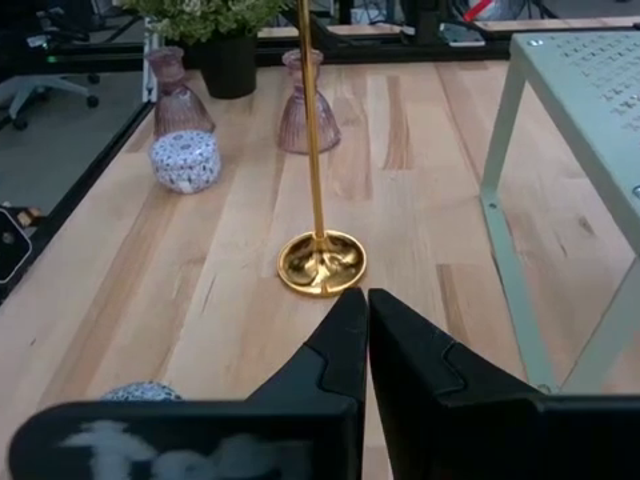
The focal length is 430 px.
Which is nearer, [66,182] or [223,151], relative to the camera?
[223,151]

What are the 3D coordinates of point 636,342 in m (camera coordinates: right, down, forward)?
(0.197, 0.064, 0.263)

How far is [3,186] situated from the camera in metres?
2.021

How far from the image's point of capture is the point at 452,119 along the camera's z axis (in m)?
0.492

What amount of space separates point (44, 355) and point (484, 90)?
536 millimetres

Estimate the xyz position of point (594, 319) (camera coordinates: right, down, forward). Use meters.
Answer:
(0.179, 0.052, 0.277)

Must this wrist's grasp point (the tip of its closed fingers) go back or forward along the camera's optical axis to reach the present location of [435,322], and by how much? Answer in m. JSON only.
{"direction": "forward", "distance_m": 0.176}

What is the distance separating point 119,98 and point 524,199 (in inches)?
112.11

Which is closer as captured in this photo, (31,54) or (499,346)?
(499,346)

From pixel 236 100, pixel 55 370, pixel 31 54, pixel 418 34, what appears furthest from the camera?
pixel 31 54

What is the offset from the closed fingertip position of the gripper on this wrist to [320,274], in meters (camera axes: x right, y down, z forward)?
(-0.013, 0.006, 0.206)

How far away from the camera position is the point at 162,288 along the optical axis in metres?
0.325

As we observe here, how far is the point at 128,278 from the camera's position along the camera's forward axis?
1.097 ft

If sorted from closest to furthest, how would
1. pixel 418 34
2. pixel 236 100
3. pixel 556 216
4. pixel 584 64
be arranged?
pixel 584 64, pixel 556 216, pixel 236 100, pixel 418 34

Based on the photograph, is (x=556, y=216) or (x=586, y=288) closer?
(x=586, y=288)

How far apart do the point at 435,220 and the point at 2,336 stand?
12.93 inches

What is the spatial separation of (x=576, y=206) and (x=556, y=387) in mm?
186

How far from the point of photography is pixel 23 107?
2.603 metres

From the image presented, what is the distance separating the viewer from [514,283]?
304 millimetres

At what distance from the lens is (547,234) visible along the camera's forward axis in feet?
1.119

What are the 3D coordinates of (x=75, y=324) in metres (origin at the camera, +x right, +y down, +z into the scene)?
(-0.168, 0.058, 0.304)

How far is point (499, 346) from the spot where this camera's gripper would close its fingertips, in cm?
19.2

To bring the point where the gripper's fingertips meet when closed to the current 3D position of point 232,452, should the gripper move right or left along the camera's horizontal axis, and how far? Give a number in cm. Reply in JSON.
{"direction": "left", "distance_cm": 2.1}

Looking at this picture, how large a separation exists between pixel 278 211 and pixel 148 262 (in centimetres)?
11.3

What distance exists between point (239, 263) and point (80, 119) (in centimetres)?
261.5

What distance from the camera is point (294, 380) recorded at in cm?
6.3

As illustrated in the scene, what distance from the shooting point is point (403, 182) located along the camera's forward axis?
1.331ft
